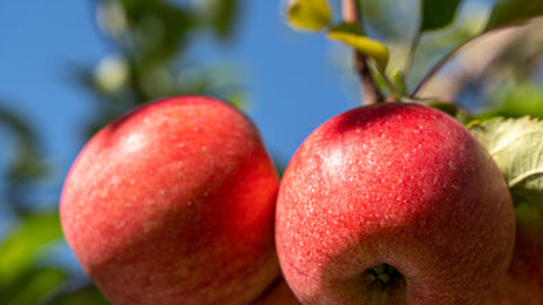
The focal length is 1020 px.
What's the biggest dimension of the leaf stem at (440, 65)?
That's around 0.034 m.

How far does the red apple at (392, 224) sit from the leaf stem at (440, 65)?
Close to 0.109 m.

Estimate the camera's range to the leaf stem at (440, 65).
It's about 0.377 m away.

